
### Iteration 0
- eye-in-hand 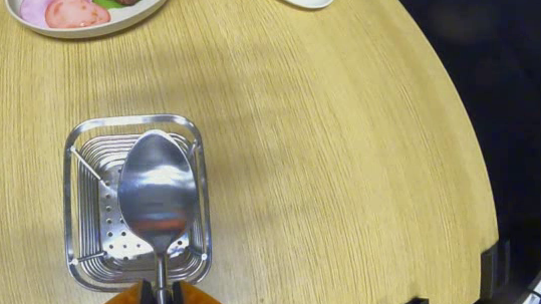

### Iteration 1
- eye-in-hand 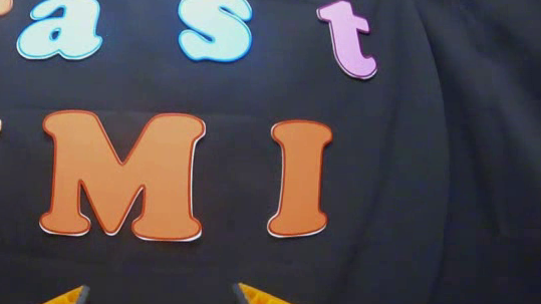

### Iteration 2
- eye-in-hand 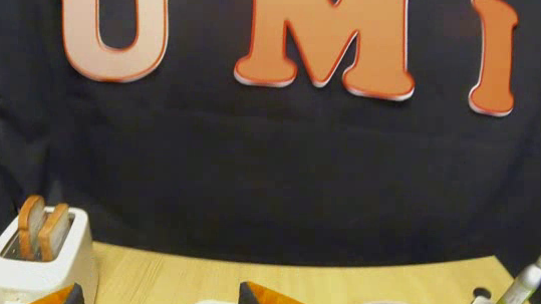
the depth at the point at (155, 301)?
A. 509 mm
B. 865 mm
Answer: A.
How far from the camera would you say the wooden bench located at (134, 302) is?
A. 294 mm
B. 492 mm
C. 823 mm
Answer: B.
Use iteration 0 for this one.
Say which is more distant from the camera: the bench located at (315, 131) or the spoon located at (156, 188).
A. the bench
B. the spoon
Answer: A.
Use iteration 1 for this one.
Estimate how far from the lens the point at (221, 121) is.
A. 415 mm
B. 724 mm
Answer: B.
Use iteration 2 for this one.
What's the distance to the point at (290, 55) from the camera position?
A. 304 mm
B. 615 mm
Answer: B.
